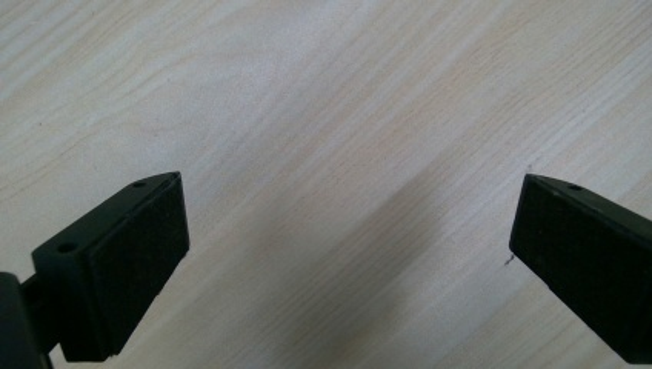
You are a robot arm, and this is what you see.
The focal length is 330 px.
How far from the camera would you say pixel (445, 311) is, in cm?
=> Approximately 12.6 centimeters.
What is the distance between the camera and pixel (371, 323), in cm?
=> Approximately 12.6 centimeters.
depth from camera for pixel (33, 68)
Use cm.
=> Approximately 12.8 centimeters.
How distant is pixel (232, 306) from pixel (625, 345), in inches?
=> Approximately 4.4 inches.
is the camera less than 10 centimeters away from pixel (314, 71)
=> No.
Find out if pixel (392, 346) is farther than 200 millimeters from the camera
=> No.
